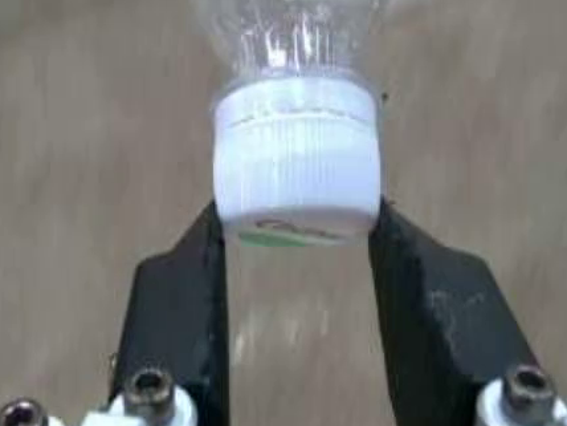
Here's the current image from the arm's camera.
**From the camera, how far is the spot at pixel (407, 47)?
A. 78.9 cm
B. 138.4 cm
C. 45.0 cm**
A. 78.9 cm

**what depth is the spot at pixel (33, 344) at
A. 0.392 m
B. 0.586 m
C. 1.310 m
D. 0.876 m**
B. 0.586 m

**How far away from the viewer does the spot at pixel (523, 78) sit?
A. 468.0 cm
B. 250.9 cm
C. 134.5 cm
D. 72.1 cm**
D. 72.1 cm

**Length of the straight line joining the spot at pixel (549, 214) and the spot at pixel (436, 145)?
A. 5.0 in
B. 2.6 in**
A. 5.0 in

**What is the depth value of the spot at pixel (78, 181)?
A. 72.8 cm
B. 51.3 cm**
A. 72.8 cm

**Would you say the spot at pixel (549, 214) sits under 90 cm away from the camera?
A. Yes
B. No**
A. Yes

